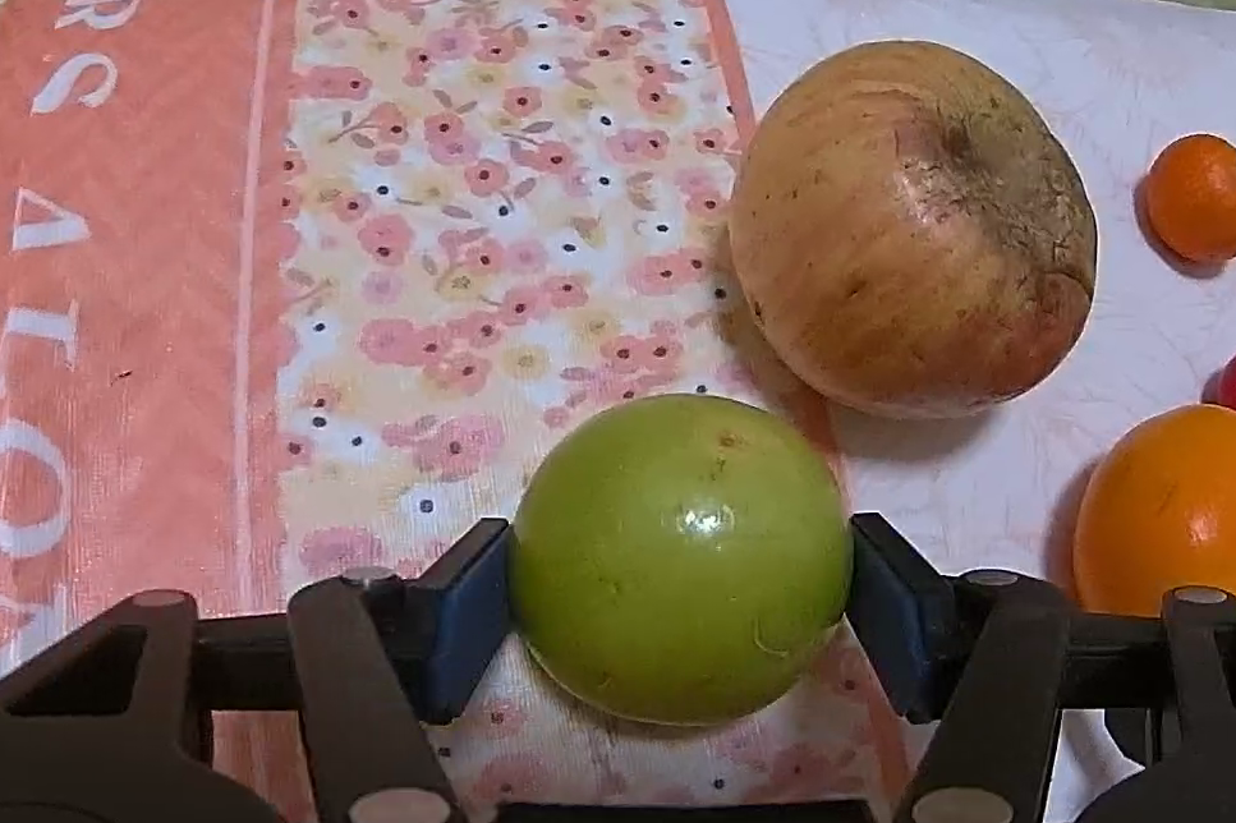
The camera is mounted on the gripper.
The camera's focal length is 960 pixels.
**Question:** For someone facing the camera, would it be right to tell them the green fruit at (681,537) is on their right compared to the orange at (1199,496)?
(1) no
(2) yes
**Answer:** 2

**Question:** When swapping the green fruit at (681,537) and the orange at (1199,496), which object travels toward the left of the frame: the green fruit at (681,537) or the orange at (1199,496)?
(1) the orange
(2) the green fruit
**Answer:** 1

